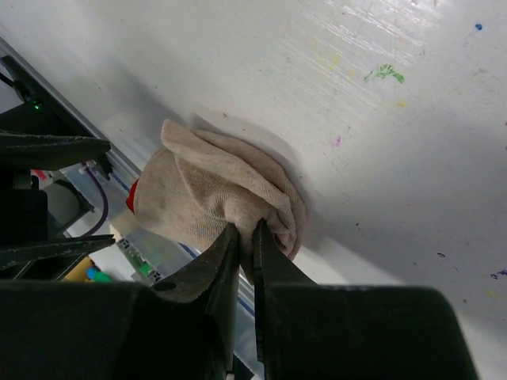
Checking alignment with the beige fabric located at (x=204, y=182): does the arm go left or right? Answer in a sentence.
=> I'm going with left.
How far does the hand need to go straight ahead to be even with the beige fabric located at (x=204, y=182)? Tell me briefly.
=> 14 mm in the pointing direction.
